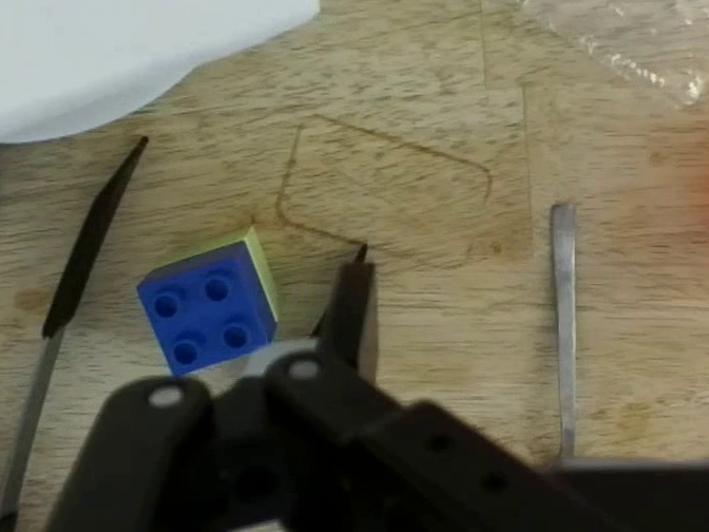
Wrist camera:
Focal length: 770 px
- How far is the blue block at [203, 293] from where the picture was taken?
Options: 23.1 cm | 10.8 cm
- 23.1 cm
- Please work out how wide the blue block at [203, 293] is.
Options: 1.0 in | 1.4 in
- 1.4 in
